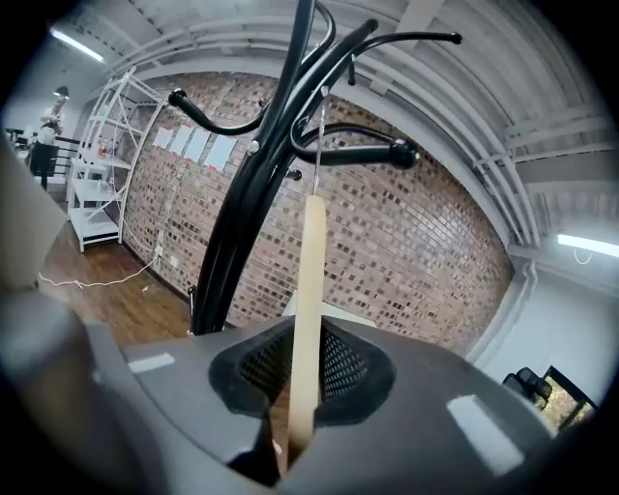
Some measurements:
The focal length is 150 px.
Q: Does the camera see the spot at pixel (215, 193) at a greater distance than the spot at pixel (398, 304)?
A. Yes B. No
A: B
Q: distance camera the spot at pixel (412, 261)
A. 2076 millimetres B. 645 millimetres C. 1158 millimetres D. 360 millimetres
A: C
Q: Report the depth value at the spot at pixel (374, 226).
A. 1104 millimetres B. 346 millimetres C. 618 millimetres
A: A
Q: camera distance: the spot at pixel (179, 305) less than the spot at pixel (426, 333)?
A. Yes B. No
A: A
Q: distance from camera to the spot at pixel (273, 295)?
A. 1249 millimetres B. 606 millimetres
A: A
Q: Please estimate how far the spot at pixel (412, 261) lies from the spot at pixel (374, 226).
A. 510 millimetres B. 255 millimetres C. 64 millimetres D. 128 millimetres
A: A
